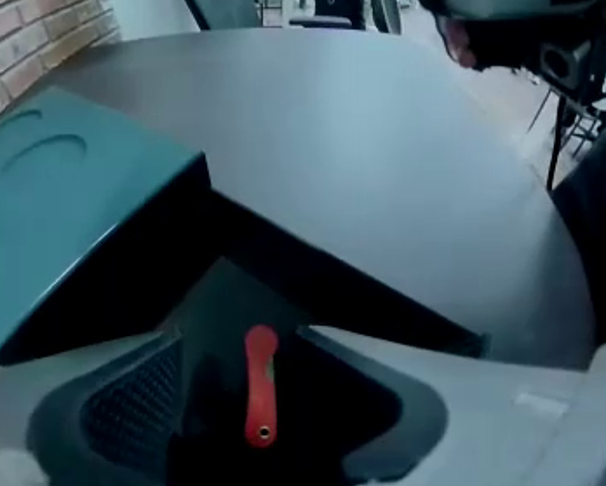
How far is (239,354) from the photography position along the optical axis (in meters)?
0.179

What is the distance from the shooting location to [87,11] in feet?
1.154

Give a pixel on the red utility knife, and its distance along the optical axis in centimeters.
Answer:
[262, 384], 13.4 centimeters

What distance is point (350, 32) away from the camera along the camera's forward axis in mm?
455

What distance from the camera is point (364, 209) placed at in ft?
0.684

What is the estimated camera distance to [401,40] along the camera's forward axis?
45.7 centimetres

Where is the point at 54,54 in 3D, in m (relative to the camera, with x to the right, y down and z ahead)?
(-0.518, -0.398, 0.306)

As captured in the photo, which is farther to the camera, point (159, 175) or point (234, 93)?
point (234, 93)

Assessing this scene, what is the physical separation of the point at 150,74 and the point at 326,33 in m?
0.361

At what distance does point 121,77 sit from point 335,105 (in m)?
0.346

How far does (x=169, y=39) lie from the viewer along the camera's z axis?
40.6cm

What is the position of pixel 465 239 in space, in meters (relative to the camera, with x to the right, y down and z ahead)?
(0.130, 0.001, 0.205)

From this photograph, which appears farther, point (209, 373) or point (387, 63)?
point (387, 63)

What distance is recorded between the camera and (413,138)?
0.266 metres

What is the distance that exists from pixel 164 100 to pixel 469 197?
35.6cm

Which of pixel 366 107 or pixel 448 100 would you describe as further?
pixel 448 100

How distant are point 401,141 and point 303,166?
0.113 meters

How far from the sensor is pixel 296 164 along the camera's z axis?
22.6 centimetres
